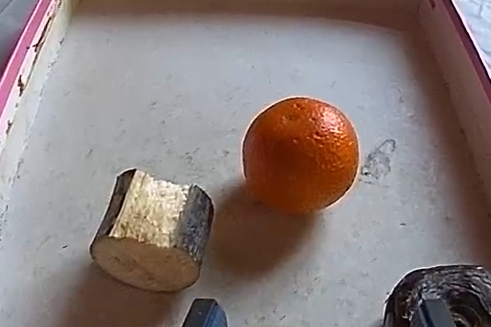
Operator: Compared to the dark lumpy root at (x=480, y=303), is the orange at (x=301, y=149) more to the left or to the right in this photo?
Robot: left
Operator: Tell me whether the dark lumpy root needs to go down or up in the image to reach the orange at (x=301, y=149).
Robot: up
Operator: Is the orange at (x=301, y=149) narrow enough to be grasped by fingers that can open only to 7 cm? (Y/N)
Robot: Y.
